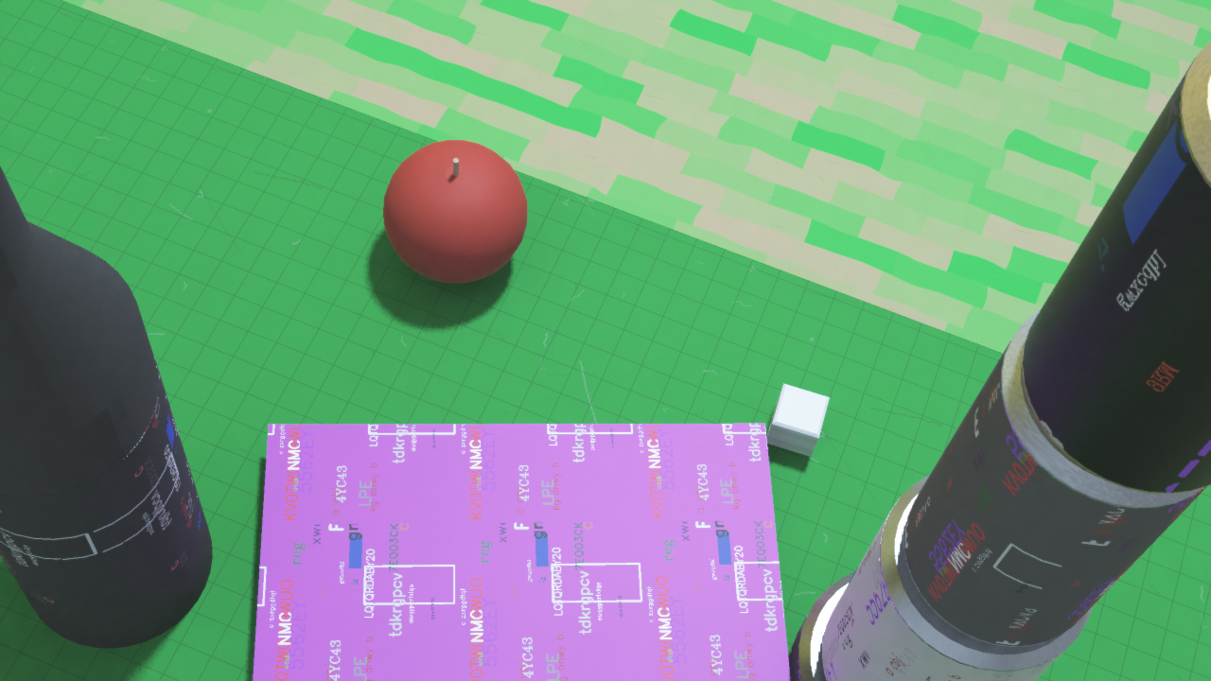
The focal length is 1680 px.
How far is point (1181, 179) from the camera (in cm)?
35.8
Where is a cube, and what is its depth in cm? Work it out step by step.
Location: (798, 420)
Opposite edges: (788, 450), (806, 391)
Span in pixels = sqrt((806 - 788)^2 + (450 - 391)^2) = 62 px
Actual span ≈ 2.7 cm
Distance from the camera = focal length * actual span / span in pixels = 1680 * 2.7 / 62 = 73.2 cm
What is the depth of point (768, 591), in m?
0.69
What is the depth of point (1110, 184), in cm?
178.2
